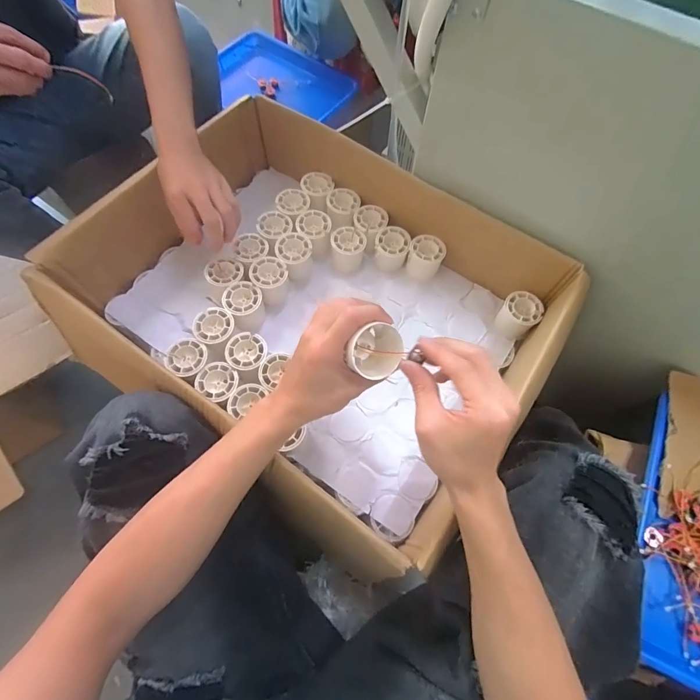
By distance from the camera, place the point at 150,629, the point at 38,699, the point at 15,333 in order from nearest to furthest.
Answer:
the point at 38,699 < the point at 150,629 < the point at 15,333

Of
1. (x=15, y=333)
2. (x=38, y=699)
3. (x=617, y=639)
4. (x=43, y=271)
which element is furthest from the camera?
(x=15, y=333)

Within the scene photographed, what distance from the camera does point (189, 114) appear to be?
523 millimetres

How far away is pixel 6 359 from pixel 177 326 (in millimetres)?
367

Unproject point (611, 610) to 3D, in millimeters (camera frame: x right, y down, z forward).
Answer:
(230, 230, 336)

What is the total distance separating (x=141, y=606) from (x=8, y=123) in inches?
33.79

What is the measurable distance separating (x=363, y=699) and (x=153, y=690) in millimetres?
200

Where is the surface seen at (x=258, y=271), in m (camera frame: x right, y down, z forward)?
(-0.134, -0.116, 0.559)

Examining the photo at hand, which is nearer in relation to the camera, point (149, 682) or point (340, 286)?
point (149, 682)

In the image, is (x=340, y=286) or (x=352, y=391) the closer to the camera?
(x=352, y=391)

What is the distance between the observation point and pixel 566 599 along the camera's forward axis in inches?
13.51

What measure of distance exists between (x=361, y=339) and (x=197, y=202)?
0.970 ft

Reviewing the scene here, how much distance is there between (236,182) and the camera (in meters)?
0.69

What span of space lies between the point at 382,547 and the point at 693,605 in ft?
1.24

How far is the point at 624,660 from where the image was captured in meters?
0.33

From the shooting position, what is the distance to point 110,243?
1.781 ft

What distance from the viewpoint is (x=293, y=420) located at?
0.35 meters

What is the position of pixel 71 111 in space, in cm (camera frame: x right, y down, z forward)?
(-54.4, -46.7, 74.5)

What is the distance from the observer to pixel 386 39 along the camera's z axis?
0.45 metres

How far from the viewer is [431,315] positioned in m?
0.59

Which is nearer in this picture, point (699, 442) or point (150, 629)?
point (150, 629)

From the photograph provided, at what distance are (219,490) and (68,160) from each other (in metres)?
0.84

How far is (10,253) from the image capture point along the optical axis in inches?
26.69
